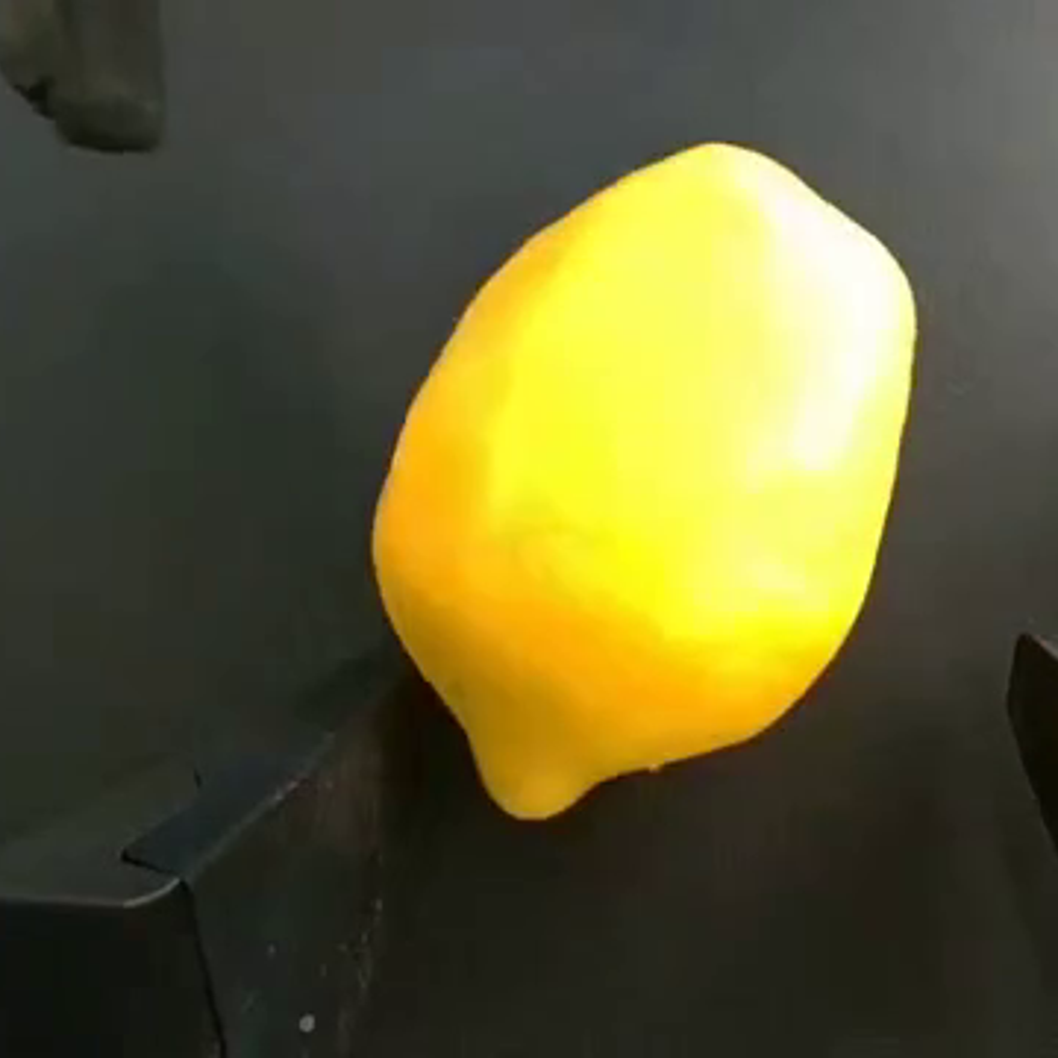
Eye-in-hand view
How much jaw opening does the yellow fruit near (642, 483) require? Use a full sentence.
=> Side to side, the width of the yellow fruit near (642, 483) is about 5.6cm.
